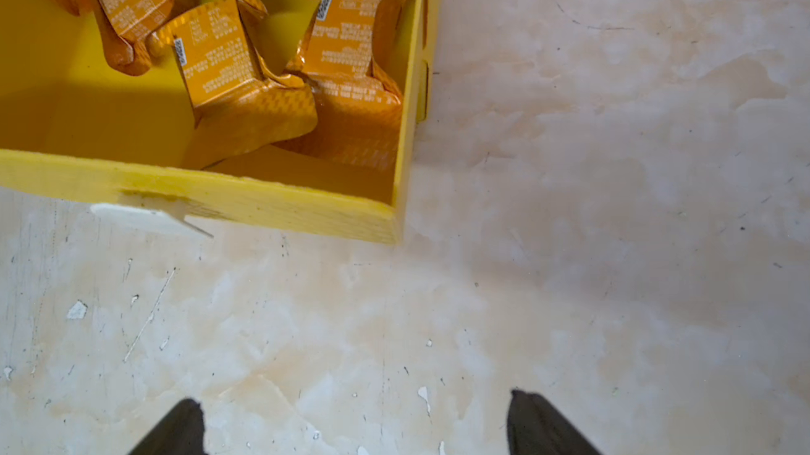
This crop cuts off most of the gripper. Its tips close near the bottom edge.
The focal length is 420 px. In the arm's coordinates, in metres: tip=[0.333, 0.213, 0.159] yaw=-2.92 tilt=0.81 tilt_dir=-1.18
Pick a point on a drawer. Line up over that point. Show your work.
Drawer: pixel (20, 113)
Going straight down, the gripper lands at: (405, 371)
Gap right in the picture ≈ -0.168 m
Gap up in the picture ≈ 0.106 m
Picture right, in the arm's axes = (cos(yaw), sin(yaw)) = (cos(-2.92), sin(-2.92)) = (-0.976, -0.220)
Picture up, in the arm's axes = (-sin(yaw), cos(yaw)) = (0.220, -0.976)
Move = gap right × picture right + gap up × picture up = -0.168 × (-0.976, -0.220) + 0.106 × (0.220, -0.976) = (0.187, -0.066) m
New position = tip + move = (0.333, 0.213) + (0.187, -0.066) = (0.520, 0.147) m
Length of the move = √(0.187² + (-0.066)²) = 0.198 m
Lined up before moving (within 0.02 m)? 0.198 ≥ 0.02, so no
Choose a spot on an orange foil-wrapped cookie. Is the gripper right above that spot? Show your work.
Orange foil-wrapped cookie: pixel (341, 59)
Going straight down, the gripper lands at: (405, 371)
Gap right in the picture ≈ -0.017 m
Gap up in the picture ≈ 0.121 m
Picture right, in the arm's axes = (cos(yaw), sin(yaw)) = (cos(-2.92), sin(-2.92)) = (-0.976, -0.220)
Picture up, in the arm's axes = (-sin(yaw), cos(yaw)) = (0.220, -0.976)
Move = gap right × picture right + gap up × picture up = -0.017 × (-0.976, -0.220) + 0.121 × (0.220, -0.976) = (0.043, -0.114) m
New position = tip + move = (0.333, 0.213) + (0.043, -0.114) = (0.376, 0.099) m
Length of the move = √(0.043² + (-0.114)²) = 0.122 m
Lined up (within 0.02 m)? 0.122 ≥ 0.02, so no
